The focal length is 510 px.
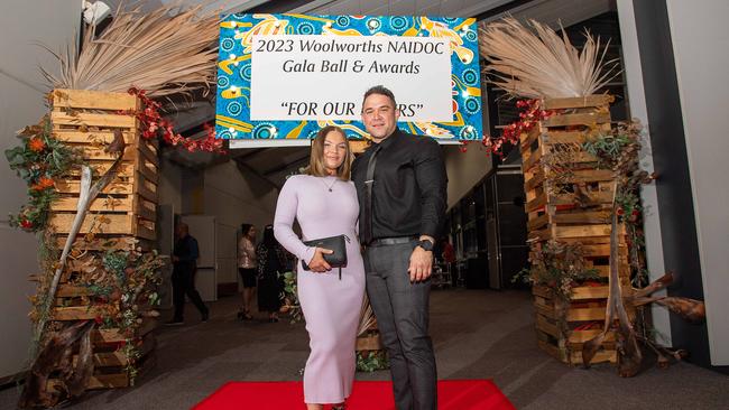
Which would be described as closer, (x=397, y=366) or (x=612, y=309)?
(x=397, y=366)

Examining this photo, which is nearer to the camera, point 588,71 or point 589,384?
point 589,384

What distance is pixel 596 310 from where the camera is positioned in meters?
3.57

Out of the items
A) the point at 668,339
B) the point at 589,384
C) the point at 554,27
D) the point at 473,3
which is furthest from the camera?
the point at 554,27

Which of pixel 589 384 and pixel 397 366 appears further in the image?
pixel 589 384

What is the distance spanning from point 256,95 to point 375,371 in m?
2.19

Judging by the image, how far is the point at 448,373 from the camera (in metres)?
3.49

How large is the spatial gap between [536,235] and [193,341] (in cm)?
354

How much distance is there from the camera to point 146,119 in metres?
3.51

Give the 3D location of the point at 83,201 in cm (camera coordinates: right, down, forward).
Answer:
(-176, -2, 316)

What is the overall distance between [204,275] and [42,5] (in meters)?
8.17

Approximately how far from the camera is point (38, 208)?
3096mm

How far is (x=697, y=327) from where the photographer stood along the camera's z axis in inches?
129

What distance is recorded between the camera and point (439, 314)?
7.33 meters

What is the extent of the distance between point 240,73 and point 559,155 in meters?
2.40

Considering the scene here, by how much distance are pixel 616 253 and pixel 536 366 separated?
37.7 inches

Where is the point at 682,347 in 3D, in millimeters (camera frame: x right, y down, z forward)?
(2179, 980, 3467)

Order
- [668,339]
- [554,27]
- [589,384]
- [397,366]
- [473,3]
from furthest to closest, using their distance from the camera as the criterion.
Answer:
[554,27]
[473,3]
[668,339]
[589,384]
[397,366]

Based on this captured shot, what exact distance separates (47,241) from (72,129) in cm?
74

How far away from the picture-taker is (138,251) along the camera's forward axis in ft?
11.0

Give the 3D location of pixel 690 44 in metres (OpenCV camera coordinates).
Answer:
(2.14, -1.06, 3.32)

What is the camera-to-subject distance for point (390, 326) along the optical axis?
2057 mm

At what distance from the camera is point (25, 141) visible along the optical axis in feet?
10.2
